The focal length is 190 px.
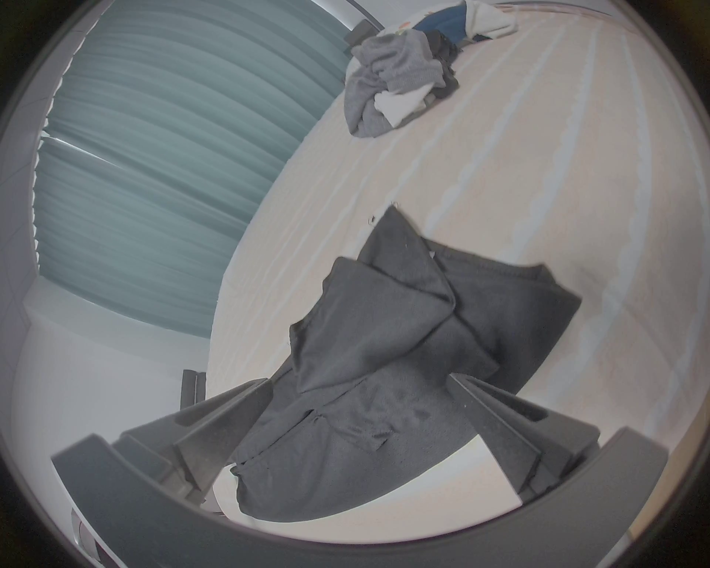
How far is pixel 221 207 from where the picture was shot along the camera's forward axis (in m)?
1.245

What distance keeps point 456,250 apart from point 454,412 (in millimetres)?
117

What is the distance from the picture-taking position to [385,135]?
11.03 inches

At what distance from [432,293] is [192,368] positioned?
259.6cm

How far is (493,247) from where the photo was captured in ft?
0.396

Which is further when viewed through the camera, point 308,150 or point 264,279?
point 308,150

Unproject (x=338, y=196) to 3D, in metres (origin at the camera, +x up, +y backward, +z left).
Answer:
(0.152, -0.314, 0.028)

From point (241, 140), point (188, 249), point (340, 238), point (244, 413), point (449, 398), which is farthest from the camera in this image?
point (188, 249)

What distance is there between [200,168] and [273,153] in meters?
0.541

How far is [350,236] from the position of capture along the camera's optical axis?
248 millimetres

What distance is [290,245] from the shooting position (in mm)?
398

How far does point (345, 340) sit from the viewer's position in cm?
17.5

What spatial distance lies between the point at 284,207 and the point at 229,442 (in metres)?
0.628

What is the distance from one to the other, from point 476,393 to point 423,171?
0.219 m

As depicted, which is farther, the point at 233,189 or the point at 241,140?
the point at 233,189

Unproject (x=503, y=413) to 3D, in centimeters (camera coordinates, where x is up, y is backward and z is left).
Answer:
(-4.5, -4.8, -5.2)

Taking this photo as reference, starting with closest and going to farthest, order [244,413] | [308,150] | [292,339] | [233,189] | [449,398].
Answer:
1. [244,413]
2. [449,398]
3. [292,339]
4. [308,150]
5. [233,189]

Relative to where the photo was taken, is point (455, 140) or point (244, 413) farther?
point (455, 140)

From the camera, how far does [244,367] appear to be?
390mm

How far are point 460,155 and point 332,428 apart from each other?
0.301 m

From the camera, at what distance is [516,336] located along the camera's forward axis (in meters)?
0.089

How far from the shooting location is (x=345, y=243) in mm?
251

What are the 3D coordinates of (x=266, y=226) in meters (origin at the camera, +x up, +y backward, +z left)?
(0.217, -0.660, 0.328)
